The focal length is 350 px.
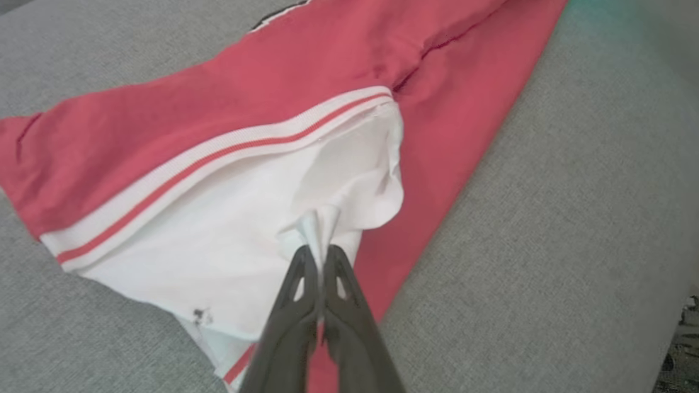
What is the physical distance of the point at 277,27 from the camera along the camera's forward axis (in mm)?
204

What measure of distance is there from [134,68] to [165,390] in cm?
17.9

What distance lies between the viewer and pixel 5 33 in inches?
8.23

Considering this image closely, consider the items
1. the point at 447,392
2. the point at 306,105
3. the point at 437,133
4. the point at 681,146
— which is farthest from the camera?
the point at 681,146

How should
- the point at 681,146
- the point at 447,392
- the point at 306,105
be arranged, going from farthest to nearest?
the point at 681,146
the point at 306,105
the point at 447,392

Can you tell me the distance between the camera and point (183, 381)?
0.128m

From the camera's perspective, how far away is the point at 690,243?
23.3 centimetres

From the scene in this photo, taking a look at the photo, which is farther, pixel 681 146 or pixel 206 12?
pixel 681 146

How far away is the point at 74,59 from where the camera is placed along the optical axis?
197 mm

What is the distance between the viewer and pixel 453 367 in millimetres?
156

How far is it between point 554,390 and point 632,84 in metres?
0.251

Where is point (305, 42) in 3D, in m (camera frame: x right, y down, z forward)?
(-0.025, -0.087, 0.201)

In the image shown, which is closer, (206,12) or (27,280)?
(27,280)

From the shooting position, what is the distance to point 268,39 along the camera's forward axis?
7.81 inches

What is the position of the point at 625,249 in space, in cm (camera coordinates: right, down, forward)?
(16.5, 3.2, 21.5)

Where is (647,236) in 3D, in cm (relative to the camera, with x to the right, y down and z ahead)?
(18.6, 2.5, 22.5)

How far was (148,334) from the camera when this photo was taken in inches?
5.24

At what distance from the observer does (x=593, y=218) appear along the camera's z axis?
0.218 metres

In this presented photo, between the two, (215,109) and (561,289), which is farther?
(561,289)

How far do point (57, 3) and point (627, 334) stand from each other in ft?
1.380

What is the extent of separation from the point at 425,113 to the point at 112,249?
0.558 feet

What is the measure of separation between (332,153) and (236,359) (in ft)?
0.299

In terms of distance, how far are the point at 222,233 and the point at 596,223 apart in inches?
8.49
